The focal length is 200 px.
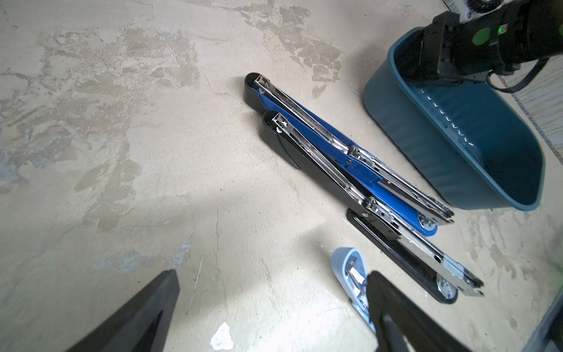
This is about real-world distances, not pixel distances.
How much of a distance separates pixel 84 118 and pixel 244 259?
0.620ft

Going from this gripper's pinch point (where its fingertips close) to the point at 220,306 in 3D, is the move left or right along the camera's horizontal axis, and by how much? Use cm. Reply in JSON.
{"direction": "left", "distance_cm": 4.0}

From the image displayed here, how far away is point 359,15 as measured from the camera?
0.379 meters

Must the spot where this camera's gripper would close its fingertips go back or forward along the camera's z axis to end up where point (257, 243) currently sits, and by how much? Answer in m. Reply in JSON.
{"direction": "forward", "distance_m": 0.094}

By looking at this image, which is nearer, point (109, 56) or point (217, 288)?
point (217, 288)

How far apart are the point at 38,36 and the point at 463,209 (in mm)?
521

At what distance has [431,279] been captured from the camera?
220 millimetres

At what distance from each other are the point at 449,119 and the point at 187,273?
443mm

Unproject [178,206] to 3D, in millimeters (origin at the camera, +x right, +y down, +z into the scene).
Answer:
(-83, 32, 179)

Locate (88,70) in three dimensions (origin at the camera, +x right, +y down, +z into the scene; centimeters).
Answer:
(-18.1, -9.2, 19.6)

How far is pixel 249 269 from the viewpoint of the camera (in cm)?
17.8

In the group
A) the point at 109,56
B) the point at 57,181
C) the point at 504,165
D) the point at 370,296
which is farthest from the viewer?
the point at 504,165

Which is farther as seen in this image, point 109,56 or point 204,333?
point 109,56

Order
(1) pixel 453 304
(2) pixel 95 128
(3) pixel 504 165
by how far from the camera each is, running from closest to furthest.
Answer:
(2) pixel 95 128, (1) pixel 453 304, (3) pixel 504 165

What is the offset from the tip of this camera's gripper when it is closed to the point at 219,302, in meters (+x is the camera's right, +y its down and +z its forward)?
(-0.041, 0.052, 0.070)

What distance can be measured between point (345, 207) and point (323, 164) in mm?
59

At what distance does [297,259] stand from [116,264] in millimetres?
152

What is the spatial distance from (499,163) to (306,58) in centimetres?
33.5

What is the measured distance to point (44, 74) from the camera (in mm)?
183

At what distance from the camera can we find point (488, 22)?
0.680 ft

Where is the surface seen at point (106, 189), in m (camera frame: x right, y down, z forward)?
(-0.139, 0.016, 0.167)

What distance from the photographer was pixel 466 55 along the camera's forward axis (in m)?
0.226

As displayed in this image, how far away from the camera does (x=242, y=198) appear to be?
0.649 feet

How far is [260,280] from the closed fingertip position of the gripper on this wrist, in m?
0.095

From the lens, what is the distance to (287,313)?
17.5 centimetres

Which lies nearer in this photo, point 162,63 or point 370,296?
point 370,296

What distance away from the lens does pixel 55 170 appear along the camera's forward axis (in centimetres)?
16.1
